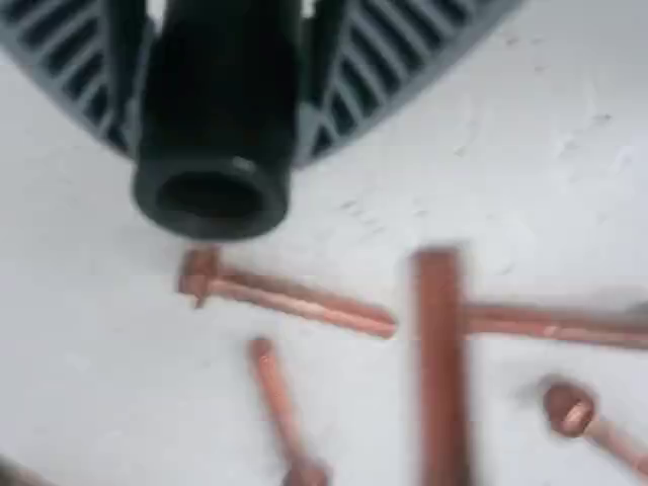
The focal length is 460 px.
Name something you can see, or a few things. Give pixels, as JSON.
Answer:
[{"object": "black sleeve", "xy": [215, 133]}, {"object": "loose bolts", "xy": [285, 298]}]

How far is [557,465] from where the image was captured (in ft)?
0.624
